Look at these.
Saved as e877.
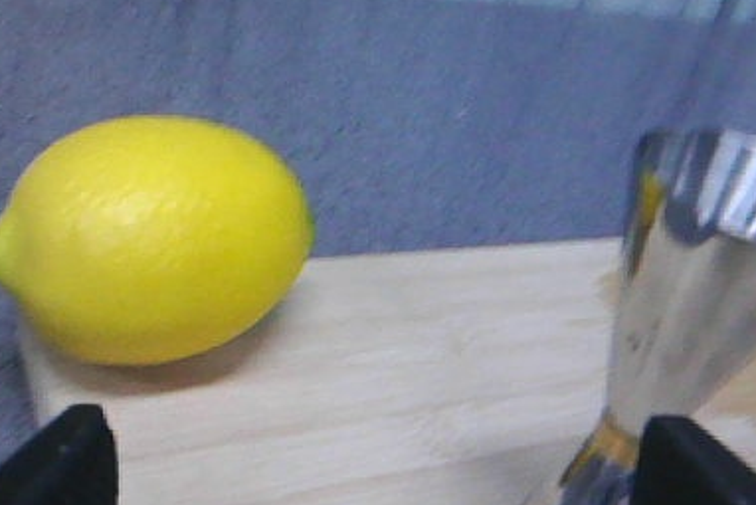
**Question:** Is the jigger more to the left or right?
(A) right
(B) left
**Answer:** (A) right

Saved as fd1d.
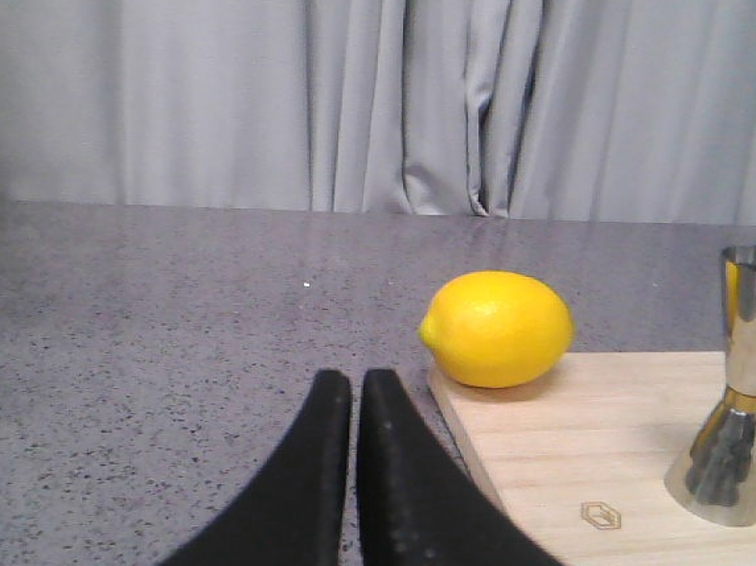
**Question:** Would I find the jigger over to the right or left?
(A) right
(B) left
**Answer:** (A) right

